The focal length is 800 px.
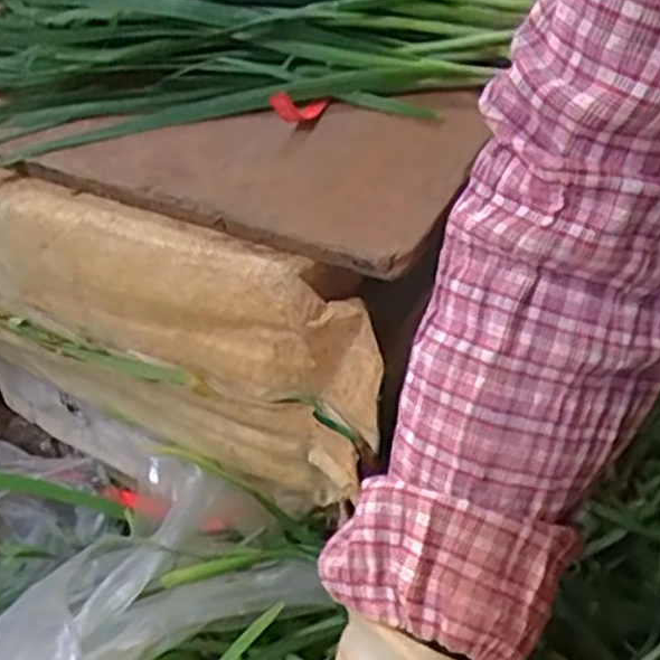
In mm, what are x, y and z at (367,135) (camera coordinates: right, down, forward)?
(21, -110, 452)

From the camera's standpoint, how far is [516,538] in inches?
12.81

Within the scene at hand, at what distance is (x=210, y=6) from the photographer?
1.615 feet

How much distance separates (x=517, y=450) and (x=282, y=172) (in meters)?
0.200

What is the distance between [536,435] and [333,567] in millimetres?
105

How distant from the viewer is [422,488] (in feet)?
1.109

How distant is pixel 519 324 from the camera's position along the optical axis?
0.321 m

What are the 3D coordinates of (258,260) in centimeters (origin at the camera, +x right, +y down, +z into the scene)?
(-3.6, -3.5, 40.3)

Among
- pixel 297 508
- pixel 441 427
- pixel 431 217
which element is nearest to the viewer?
pixel 441 427

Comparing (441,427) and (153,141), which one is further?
(153,141)

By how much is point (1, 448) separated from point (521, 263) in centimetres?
47.8

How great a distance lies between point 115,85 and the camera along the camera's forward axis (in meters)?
0.496

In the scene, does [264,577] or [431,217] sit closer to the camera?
[431,217]

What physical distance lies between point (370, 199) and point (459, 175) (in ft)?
0.159

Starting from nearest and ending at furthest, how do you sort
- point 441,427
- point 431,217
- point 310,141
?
point 441,427
point 431,217
point 310,141

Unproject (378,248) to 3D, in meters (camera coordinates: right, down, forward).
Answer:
(0.023, -0.039, 0.384)

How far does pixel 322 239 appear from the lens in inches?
15.45

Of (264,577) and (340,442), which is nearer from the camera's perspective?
(340,442)

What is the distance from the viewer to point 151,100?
1.583 feet

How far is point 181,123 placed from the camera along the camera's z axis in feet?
1.545

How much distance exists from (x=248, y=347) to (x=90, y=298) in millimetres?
111

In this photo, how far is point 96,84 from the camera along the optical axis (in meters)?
0.500

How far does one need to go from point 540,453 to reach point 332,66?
26.7cm
